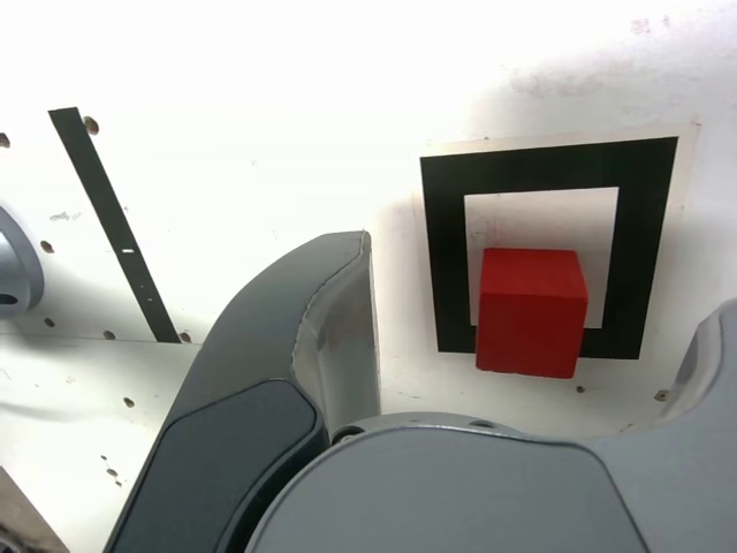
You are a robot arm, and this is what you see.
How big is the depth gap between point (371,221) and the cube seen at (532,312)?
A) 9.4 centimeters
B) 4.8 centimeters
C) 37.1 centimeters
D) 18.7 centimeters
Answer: B
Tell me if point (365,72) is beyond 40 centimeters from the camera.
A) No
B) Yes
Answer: A
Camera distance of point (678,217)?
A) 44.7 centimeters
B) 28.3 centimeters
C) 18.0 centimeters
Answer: C
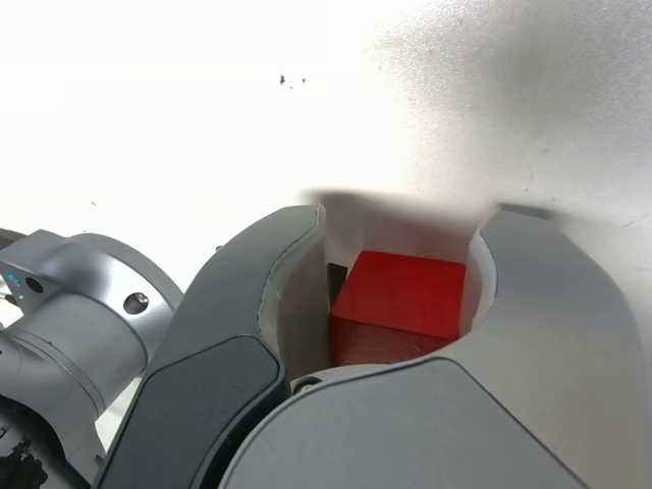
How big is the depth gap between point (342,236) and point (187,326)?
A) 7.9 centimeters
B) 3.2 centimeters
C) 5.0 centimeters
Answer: A
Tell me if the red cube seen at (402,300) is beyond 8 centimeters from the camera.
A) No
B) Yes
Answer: B
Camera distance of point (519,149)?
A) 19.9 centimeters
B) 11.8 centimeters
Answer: B
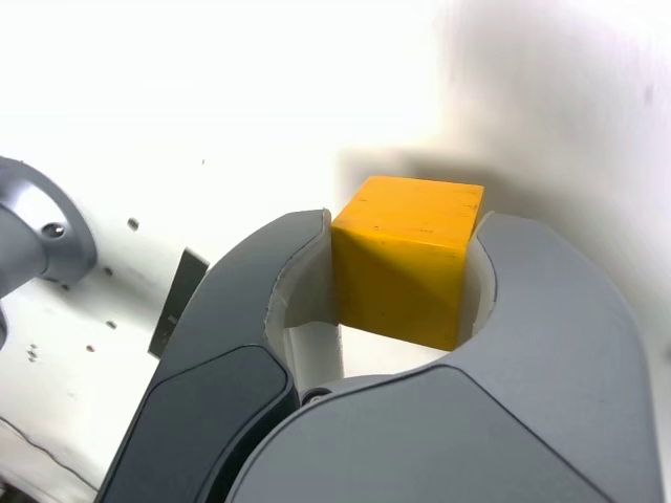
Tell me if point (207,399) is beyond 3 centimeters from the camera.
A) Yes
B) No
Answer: A
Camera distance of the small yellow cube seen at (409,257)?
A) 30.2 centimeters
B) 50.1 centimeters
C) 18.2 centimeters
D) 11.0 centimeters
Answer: D
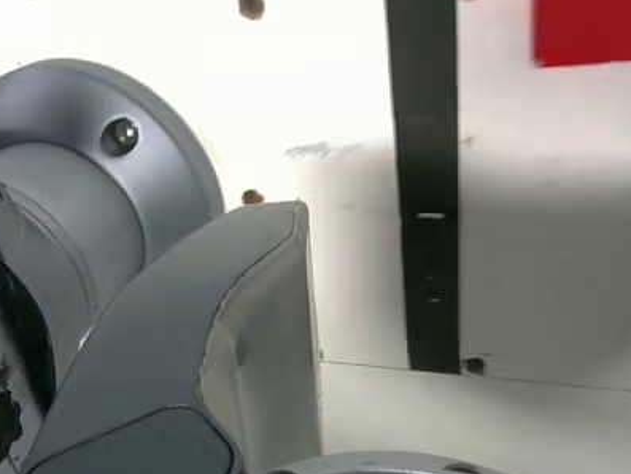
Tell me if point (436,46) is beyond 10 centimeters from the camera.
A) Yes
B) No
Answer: A
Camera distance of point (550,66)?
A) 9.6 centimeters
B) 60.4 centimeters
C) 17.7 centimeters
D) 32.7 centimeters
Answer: C
